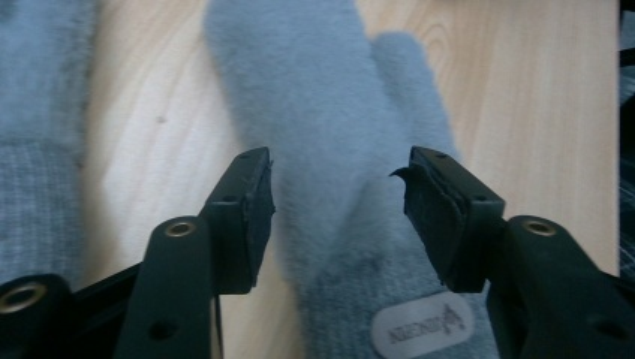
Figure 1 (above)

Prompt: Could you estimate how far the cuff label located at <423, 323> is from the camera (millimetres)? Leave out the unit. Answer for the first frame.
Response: 126

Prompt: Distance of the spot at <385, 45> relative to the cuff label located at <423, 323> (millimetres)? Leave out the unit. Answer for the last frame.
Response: 145

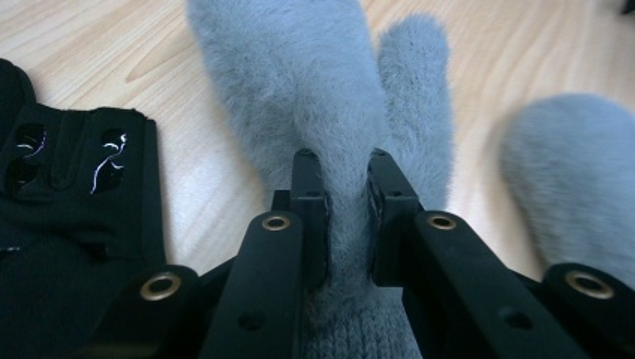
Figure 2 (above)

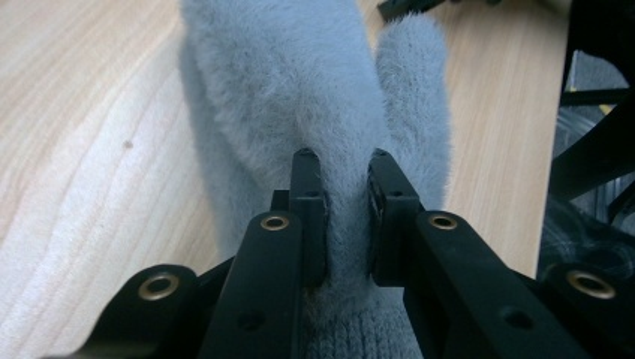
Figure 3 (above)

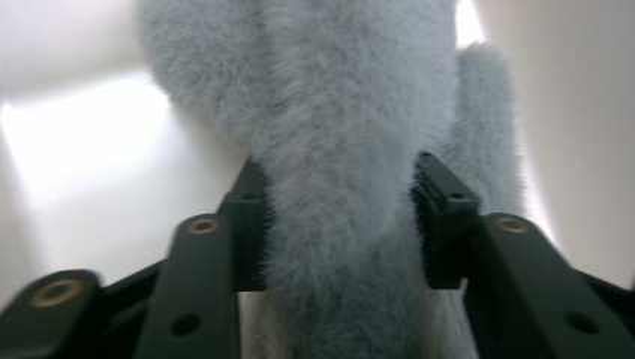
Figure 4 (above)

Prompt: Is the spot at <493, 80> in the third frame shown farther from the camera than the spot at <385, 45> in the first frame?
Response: yes

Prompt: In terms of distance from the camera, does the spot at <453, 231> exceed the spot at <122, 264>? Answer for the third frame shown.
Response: no

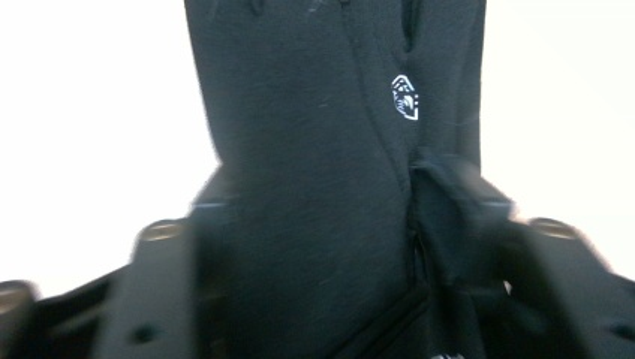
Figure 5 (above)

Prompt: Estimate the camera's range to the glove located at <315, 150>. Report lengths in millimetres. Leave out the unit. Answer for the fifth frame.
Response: 145

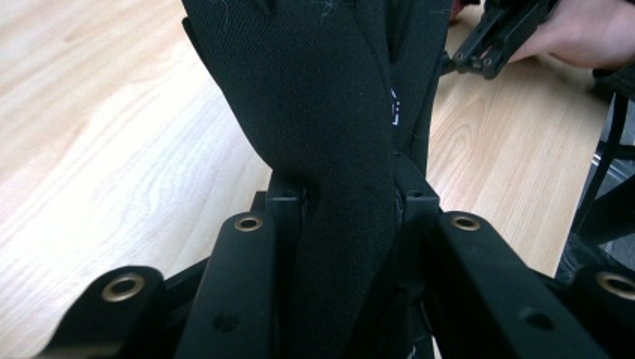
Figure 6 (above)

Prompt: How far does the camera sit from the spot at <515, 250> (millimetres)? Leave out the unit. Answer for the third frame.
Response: 195

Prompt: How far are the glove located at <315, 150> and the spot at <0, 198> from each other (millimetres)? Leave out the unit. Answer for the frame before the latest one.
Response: 116

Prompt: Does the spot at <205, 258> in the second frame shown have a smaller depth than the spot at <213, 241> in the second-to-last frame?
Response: no

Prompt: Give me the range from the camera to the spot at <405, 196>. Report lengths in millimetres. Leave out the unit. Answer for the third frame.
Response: 84

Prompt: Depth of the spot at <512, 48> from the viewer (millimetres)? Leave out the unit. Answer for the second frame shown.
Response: 212

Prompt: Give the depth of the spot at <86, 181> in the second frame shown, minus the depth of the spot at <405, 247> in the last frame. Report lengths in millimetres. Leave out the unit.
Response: 48

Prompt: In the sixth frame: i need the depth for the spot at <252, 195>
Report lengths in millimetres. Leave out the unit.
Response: 234

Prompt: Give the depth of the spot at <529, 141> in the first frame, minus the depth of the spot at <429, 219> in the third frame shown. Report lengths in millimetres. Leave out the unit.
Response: 102

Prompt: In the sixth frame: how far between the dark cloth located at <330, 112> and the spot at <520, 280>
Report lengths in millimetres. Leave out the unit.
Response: 53

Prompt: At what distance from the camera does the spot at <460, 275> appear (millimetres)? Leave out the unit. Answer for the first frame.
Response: 81

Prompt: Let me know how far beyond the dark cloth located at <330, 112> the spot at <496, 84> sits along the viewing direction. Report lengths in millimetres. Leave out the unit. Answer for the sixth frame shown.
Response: 236

